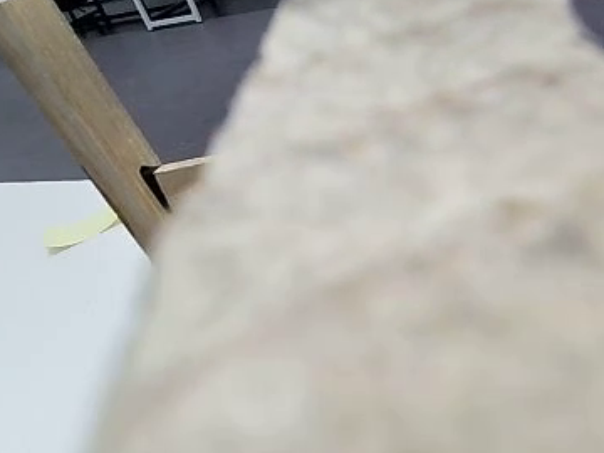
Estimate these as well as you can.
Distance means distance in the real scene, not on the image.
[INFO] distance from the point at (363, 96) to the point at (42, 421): 37.4 centimetres
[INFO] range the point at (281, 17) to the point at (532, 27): 4.1 centimetres
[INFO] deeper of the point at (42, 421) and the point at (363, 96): the point at (42, 421)
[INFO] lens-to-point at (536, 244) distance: 5.1 centimetres
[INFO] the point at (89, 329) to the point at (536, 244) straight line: 42.9 centimetres
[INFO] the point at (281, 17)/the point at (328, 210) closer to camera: the point at (328, 210)
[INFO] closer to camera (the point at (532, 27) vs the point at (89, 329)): the point at (532, 27)
